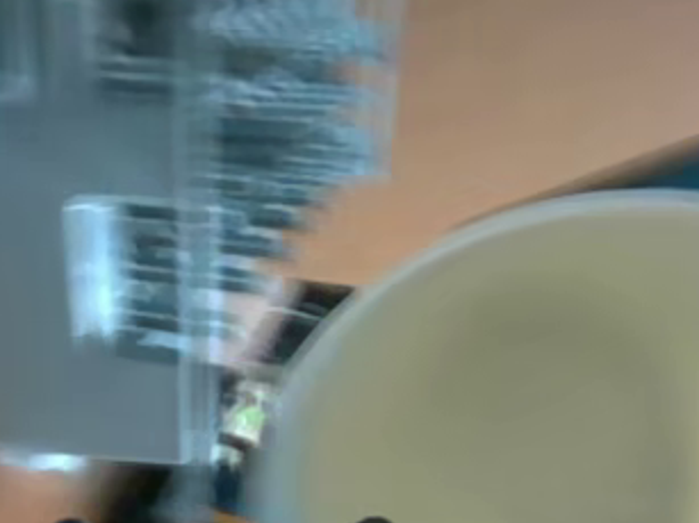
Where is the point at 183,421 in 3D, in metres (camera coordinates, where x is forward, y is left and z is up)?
(0.277, 0.064, -0.062)

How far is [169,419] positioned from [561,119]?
693mm

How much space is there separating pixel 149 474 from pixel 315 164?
0.27 meters

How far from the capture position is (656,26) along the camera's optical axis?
0.83 meters

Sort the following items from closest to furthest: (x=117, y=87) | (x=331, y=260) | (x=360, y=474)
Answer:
(x=360, y=474) < (x=117, y=87) < (x=331, y=260)

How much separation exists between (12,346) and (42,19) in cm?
12.6

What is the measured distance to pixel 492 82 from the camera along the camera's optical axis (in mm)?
860

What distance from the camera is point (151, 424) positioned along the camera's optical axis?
27.9 centimetres

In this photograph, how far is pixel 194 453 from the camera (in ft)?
0.92

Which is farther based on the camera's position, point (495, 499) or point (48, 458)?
point (48, 458)

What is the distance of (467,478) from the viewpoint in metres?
0.14

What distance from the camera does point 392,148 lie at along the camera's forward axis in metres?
0.90

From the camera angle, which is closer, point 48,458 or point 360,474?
point 360,474

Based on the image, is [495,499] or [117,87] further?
[117,87]

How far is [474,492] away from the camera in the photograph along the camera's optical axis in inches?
5.49

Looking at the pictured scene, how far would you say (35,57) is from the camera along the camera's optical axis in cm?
23.7

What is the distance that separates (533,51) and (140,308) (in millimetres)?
683

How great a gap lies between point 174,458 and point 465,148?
0.67 m

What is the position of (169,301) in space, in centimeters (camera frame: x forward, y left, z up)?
(26.4, 6.6, -1.5)

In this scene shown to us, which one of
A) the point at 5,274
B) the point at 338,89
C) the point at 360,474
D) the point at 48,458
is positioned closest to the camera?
the point at 360,474

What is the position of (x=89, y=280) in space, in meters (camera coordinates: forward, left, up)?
(0.262, 0.096, -0.007)

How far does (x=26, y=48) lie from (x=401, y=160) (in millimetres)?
689

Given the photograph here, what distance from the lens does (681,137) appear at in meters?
0.86
